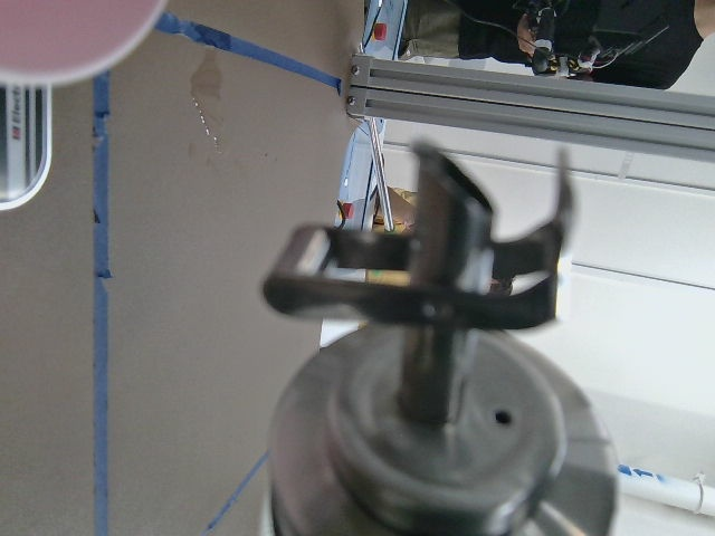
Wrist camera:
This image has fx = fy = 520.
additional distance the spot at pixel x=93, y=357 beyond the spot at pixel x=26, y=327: 2 inches
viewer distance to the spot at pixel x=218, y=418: 17 inches
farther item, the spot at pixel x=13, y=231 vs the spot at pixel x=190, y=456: the spot at pixel x=190, y=456
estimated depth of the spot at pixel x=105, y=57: 3 inches
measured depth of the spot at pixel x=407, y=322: 5 inches
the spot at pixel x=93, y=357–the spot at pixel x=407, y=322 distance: 8 inches
